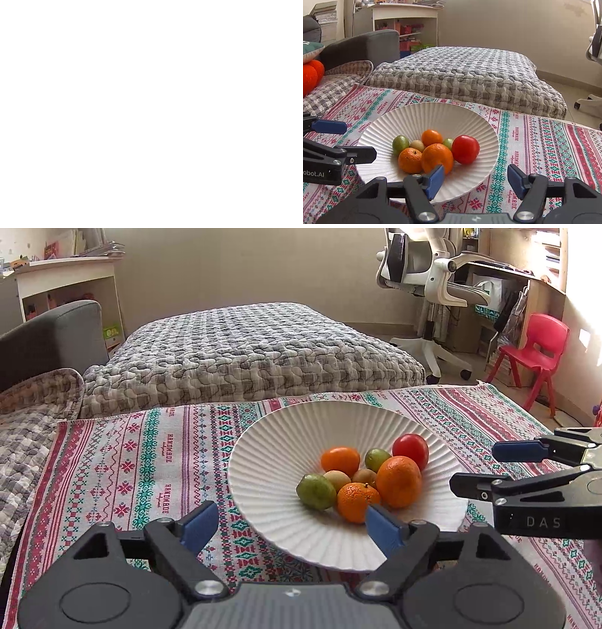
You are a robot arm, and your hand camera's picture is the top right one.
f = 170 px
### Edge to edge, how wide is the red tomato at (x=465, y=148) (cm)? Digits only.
3.6

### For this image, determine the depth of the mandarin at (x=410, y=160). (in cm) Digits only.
19.9

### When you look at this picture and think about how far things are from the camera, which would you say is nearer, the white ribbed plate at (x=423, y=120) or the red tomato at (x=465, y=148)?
red tomato

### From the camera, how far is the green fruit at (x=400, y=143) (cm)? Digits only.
22.2

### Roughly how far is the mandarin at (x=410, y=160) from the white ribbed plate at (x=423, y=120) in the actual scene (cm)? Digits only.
10.6

